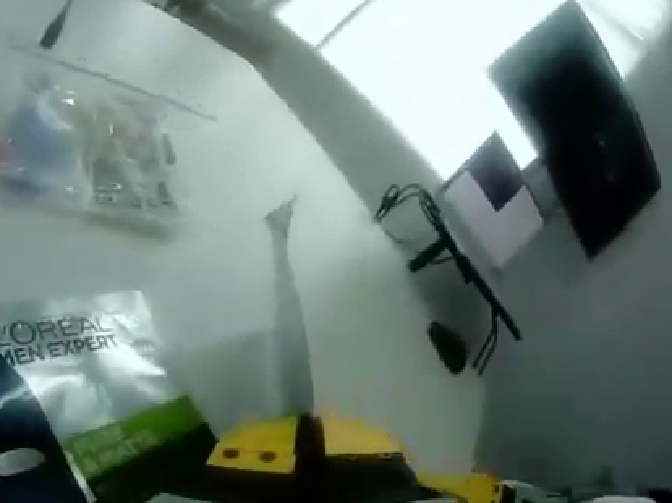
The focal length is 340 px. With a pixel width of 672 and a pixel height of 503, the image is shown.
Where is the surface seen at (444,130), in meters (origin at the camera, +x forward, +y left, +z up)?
(1.271, -0.442, 0.485)

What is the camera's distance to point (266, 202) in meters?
0.39

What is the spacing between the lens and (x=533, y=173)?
872mm

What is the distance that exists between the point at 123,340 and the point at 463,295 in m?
1.00

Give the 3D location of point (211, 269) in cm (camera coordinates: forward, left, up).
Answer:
(24.0, 9.1, -1.3)

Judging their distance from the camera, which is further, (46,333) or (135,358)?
(135,358)

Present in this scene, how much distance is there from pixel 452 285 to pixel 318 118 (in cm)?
96.6

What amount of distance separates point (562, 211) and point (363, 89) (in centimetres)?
100.0

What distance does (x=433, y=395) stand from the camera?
41.1cm

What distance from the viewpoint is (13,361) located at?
8.5 centimetres

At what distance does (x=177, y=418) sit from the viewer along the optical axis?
0.444 feet

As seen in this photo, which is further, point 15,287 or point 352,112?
point 352,112

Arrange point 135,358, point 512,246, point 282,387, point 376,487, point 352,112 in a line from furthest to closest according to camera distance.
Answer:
point 352,112 → point 512,246 → point 282,387 → point 135,358 → point 376,487

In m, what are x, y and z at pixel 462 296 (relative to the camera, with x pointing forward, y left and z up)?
(0.999, -0.390, -0.134)

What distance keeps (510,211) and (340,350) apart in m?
0.77

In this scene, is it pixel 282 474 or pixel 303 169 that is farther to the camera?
pixel 303 169

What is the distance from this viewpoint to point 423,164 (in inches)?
51.17

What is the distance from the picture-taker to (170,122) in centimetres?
33.4

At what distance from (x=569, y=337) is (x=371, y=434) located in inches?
38.45

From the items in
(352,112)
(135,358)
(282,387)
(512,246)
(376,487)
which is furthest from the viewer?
(352,112)

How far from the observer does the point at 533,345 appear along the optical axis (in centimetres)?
84.0

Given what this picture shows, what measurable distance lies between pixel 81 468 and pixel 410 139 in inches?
55.87

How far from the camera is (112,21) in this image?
0.40 metres
